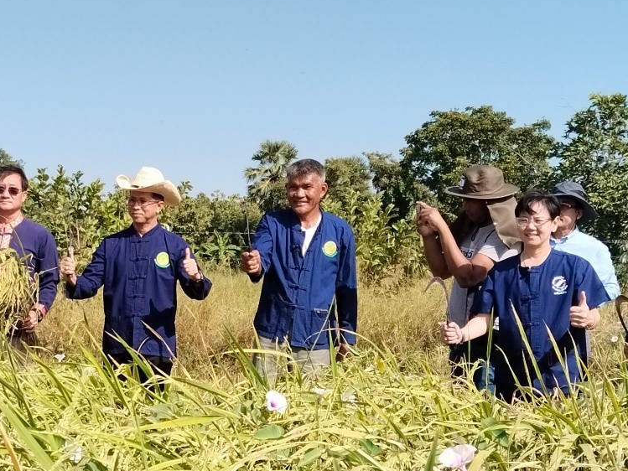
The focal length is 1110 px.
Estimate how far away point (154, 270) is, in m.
5.733
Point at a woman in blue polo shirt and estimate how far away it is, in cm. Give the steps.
Position in the image: (534, 309)
Edge pixels: (526, 393), (547, 195)
Span in the image = sqrt((547 - 526)**2 + (393 - 195)**2) = 199 px
Physical span ~ 85.9 cm
Depth = focal length * physical span / span in the image = 1110 * 85.9 / 199 = 479.1 cm
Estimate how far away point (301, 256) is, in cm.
558.4
